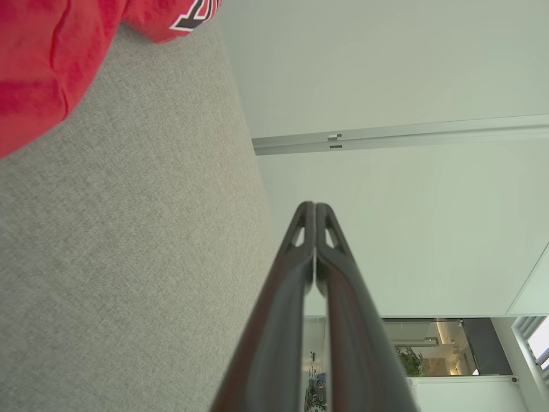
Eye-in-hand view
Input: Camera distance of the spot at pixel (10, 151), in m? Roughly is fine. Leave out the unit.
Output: 0.11
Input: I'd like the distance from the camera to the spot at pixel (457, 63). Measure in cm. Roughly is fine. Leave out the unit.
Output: 55
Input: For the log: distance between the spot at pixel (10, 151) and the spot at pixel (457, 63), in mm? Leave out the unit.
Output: 723
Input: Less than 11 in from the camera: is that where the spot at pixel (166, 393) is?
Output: yes
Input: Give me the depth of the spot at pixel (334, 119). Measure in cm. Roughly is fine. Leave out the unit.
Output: 68
